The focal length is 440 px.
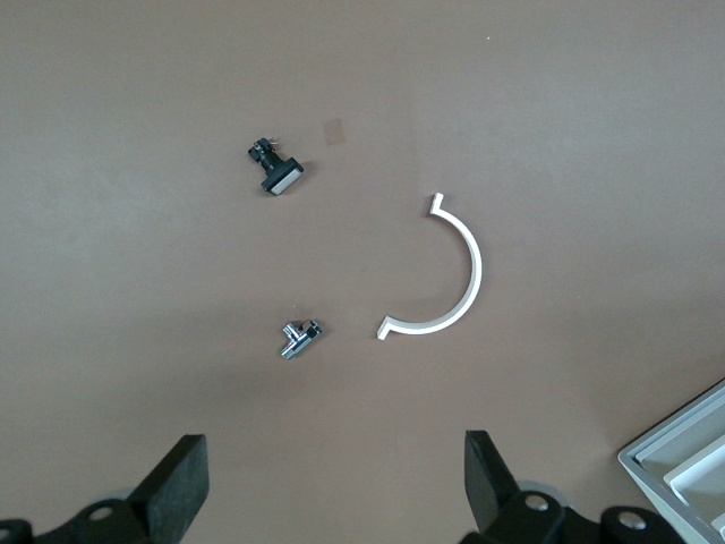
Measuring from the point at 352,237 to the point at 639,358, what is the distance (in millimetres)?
407

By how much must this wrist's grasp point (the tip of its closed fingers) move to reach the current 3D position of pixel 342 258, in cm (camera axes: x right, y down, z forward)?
(-1.9, -8.5, 39.5)

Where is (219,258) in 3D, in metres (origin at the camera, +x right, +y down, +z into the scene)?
(-0.188, -0.023, 0.561)

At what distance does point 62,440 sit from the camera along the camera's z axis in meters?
0.60

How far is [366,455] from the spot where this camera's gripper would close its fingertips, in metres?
0.47

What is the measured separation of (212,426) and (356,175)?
0.39 meters

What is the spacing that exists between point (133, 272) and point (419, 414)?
0.42 meters

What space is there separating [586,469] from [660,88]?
0.50m

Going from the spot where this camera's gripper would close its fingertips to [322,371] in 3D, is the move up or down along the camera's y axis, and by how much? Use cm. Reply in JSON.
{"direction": "down", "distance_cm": 6.2}

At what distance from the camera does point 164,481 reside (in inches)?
4.71

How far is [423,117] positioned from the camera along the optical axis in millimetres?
534

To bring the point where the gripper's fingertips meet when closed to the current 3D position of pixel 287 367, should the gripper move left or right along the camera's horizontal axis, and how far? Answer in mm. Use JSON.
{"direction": "left", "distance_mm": 94}

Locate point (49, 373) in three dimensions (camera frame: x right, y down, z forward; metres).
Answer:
(-0.425, 0.130, 0.584)

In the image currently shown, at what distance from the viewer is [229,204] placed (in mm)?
551

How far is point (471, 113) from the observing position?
53.3 cm

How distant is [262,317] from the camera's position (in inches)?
22.46

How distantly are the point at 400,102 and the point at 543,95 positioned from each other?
0.568 feet

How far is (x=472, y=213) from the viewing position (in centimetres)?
54.9

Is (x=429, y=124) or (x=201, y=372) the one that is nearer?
(x=429, y=124)

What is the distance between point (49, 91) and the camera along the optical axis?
535mm

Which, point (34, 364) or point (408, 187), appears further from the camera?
point (34, 364)

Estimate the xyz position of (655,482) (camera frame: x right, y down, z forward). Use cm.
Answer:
(34.5, 24.5, 51.9)

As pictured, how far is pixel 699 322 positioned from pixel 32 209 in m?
0.87

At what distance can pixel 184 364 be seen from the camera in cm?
58.0
